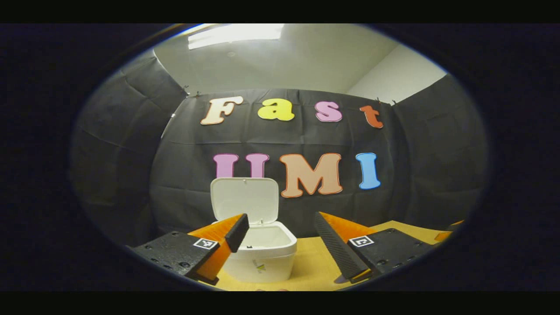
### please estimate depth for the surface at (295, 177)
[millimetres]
Depth: 723mm.

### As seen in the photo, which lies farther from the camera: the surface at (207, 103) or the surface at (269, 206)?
The surface at (207, 103), by depth.

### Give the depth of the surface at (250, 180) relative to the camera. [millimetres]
Around 380mm.

